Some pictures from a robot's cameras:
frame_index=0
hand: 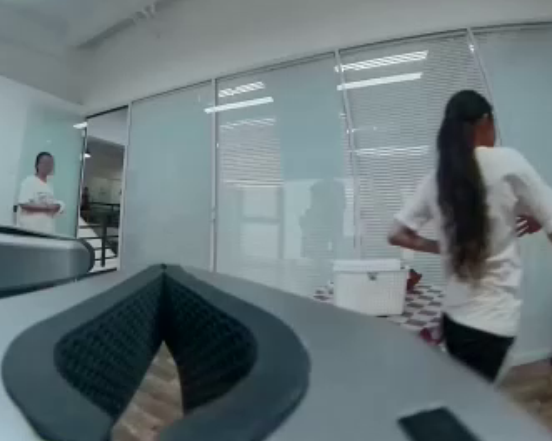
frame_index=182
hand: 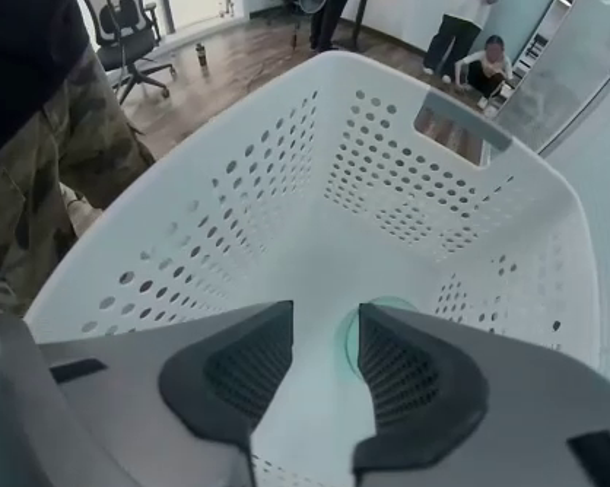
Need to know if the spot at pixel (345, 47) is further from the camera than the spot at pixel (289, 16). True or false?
false
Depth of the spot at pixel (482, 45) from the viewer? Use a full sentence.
The camera is separated from the spot at pixel (482, 45) by 1.34 m.
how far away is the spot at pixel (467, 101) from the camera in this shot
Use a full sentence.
The distance from the camera to the spot at pixel (467, 101) is 1.70 m.
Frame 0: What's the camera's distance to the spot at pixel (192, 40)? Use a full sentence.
Seen from the camera, the spot at pixel (192, 40) lies at a depth of 2.06 m.
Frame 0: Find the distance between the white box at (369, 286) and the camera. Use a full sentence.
The camera sees the white box at (369, 286) at a depth of 1.26 m.
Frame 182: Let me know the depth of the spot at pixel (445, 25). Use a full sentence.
The spot at pixel (445, 25) is at a depth of 1.34 m.
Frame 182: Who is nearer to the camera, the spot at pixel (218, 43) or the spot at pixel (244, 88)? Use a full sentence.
Of the spot at pixel (218, 43) and the spot at pixel (244, 88), the lower depth value goes to the spot at pixel (244, 88).
